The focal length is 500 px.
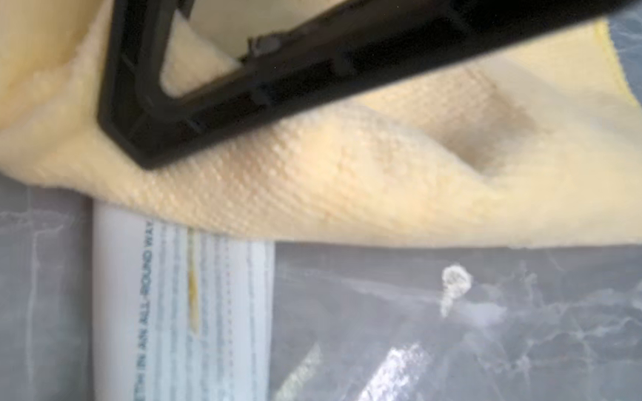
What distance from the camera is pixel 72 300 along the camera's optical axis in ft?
0.323

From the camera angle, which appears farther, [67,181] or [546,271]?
[546,271]

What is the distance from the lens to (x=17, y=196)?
0.325 ft

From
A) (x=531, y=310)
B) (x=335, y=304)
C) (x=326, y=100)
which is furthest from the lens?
(x=531, y=310)

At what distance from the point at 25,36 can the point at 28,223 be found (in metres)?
0.038

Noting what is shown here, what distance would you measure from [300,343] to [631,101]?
0.370 ft

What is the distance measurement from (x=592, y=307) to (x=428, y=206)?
0.245 ft

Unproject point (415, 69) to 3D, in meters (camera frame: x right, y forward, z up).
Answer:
(0.012, 0.071, 0.017)

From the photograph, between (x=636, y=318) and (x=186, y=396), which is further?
(x=636, y=318)

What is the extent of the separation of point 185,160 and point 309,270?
4.5 centimetres

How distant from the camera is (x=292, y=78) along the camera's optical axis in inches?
3.16

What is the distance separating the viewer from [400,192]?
0.343 feet

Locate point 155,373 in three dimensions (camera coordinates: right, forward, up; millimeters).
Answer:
(-30, 87, -29)

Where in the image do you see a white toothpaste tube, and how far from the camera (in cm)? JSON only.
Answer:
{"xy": [181, 341], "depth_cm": 9.1}

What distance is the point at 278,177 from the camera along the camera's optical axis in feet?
0.308

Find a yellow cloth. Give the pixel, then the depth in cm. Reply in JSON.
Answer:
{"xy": [372, 173], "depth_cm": 10.1}

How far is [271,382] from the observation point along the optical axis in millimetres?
114

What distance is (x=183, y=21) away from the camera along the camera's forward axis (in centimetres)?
8.6

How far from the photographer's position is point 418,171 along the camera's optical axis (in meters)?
0.107
